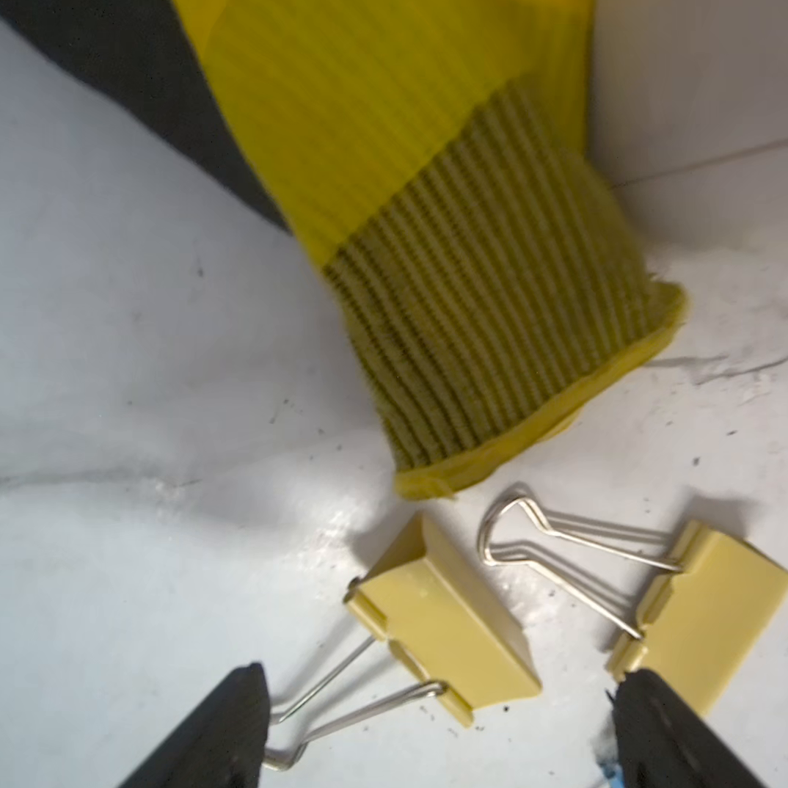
Input: How far must the jaws travel forward to reach the level of the yellow binder clip seen at (445, 632)?
Output: The yellow binder clip seen at (445, 632): 2.5 centimeters.
Input: Is the pointing axis of your fingers within 3 centimeters of the yellow binder clip seen at (445, 632)?
Output: yes
Input: Which way should you move, and how far in each direction, so you point directly at the yellow glove seen at (442, 210)?
Output: Adjust 0.1 centimeters to the left and 8.0 centimeters up.
Input: how far forward along the gripper's pointing direction is the yellow glove seen at (442, 210) relative to the finger tips
Output: The yellow glove seen at (442, 210) is 2.5 centimeters ahead.
